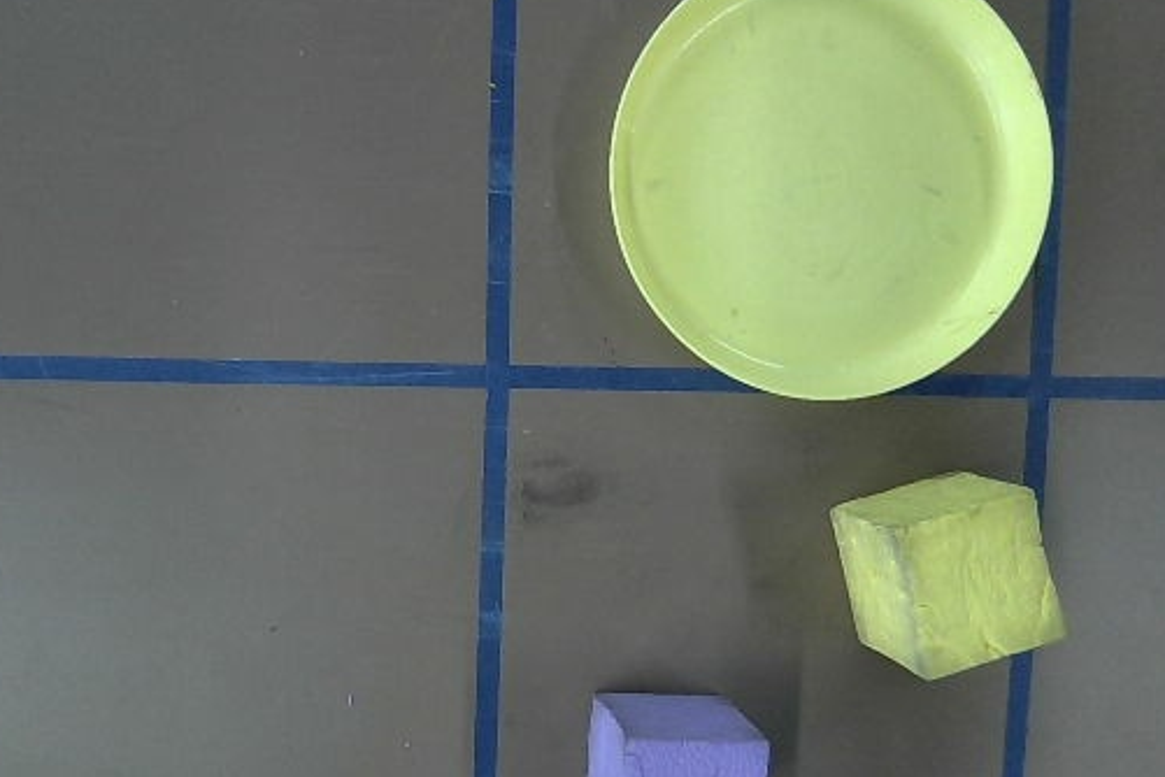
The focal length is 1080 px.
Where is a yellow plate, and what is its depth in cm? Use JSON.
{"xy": [833, 147], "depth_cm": 45.0}
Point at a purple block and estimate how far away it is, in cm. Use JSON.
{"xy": [677, 764], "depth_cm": 40.8}
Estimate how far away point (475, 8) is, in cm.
43.8
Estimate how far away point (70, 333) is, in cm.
44.1
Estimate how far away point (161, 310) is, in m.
0.442
